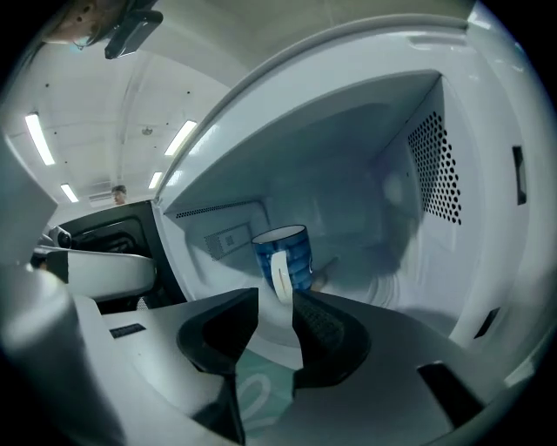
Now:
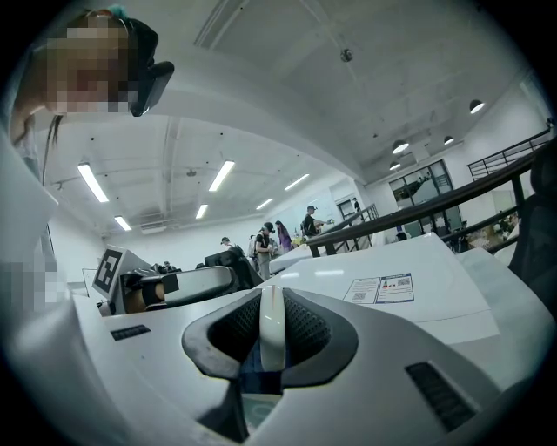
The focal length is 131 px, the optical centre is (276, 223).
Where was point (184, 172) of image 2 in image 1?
[140, 129]
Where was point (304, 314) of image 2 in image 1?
on the gripper
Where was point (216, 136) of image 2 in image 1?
[182, 94]
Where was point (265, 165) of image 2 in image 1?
hidden
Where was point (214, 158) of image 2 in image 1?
[175, 119]
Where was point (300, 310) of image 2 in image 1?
on the gripper
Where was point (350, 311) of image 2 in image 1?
on the gripper
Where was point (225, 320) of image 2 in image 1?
on the gripper
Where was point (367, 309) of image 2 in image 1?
on the gripper
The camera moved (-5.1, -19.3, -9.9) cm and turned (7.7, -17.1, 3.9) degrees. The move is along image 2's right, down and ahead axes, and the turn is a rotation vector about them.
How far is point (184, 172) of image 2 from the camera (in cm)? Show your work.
Same point in image 1: (140, 129)
Lens distortion: too large to triangulate
Depth ~ 295.6 cm
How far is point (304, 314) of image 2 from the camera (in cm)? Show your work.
Same point in image 1: it moves with the camera, so can't triangulate
Depth ~ 7.1 cm
